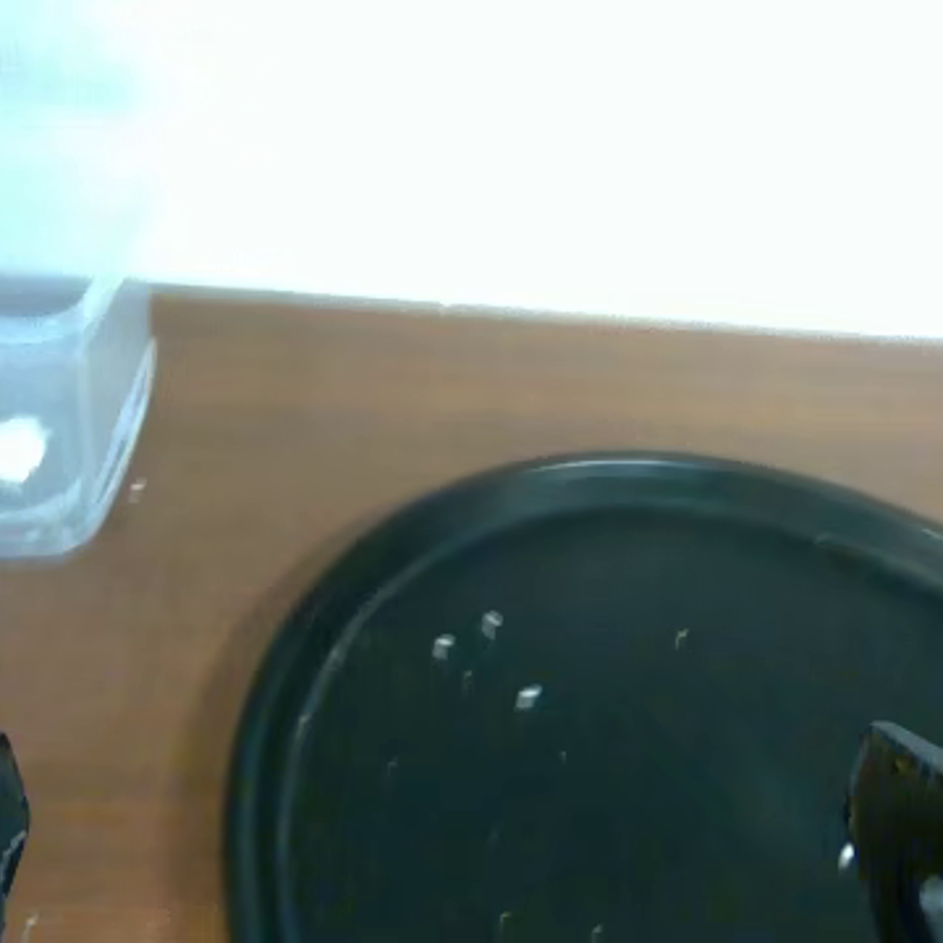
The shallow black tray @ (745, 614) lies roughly 295 mm from the fingertips.
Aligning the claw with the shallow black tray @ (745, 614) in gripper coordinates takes 128 mm to the right and 139 mm down.
